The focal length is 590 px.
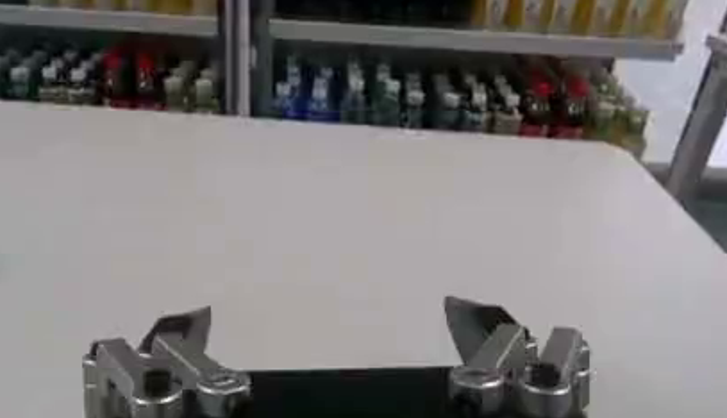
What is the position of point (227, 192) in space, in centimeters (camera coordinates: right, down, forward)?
(-11.4, -1.4, 48.6)

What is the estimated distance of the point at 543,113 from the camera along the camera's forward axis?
136.1 centimetres

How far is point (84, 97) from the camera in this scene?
4.276ft

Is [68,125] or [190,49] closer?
[68,125]

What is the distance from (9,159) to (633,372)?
50.8 centimetres

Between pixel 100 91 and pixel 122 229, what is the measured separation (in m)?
1.03

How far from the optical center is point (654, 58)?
51.73 inches

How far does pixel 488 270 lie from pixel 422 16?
97.1cm

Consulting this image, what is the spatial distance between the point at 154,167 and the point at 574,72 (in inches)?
48.05

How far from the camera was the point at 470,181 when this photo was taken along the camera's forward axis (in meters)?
0.55

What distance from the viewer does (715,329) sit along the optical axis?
1.309ft

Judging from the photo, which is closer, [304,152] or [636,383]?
[636,383]

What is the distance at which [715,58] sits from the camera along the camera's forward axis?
46.03 inches

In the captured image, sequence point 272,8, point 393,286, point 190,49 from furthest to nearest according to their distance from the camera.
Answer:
point 190,49
point 272,8
point 393,286

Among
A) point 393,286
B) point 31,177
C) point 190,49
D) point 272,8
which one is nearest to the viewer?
point 393,286

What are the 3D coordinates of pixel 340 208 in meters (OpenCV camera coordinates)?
(-0.020, -0.001, 0.483)

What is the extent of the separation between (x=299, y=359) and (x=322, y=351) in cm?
1.5

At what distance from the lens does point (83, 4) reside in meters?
1.22

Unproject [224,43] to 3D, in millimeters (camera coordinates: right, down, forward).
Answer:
(-289, -340, 1191)

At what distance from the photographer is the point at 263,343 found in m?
0.34

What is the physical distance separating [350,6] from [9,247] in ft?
3.34

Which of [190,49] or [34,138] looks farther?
[190,49]

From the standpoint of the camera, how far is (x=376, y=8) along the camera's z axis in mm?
1275
